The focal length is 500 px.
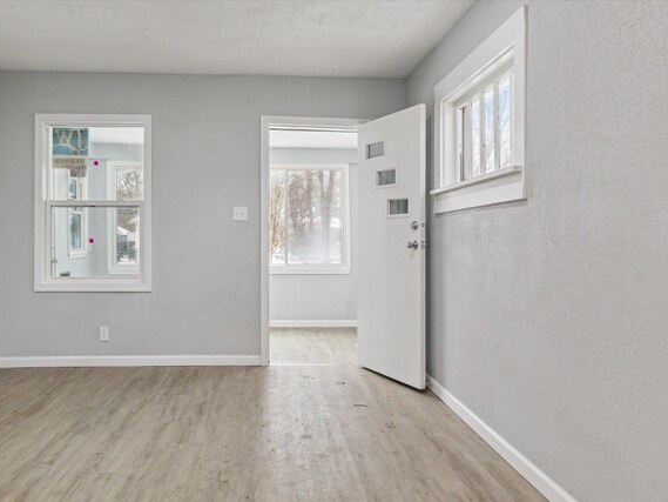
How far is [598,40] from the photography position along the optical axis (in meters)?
1.75

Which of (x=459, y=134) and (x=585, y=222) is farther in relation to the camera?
(x=459, y=134)

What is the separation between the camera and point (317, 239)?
21.6ft

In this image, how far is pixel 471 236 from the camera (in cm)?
289

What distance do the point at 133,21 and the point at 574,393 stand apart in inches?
126

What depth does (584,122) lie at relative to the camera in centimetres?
185

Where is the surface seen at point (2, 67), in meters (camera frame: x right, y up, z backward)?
(-2.67, 1.47, -4.01)

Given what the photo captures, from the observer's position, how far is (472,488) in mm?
2128

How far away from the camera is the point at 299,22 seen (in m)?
3.17

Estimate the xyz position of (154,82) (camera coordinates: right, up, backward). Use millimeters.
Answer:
(-1505, 1406, -4187)

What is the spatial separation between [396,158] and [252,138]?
1.29 m

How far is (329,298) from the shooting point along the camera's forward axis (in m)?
6.44

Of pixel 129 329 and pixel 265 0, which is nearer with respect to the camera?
pixel 265 0

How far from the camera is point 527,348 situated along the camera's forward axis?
2.23m

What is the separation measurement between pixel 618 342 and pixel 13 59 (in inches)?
173

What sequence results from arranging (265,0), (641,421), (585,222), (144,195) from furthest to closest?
(144,195), (265,0), (585,222), (641,421)

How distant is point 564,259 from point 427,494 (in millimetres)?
1104

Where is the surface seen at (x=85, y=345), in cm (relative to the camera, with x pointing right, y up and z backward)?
(-207, -78, -415)

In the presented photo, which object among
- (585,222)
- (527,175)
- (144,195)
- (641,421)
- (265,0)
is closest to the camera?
(641,421)

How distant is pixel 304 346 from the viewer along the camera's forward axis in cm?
513

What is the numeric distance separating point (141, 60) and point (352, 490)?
3.41 meters

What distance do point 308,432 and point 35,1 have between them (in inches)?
114

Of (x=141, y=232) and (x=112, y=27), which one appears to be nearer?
(x=112, y=27)
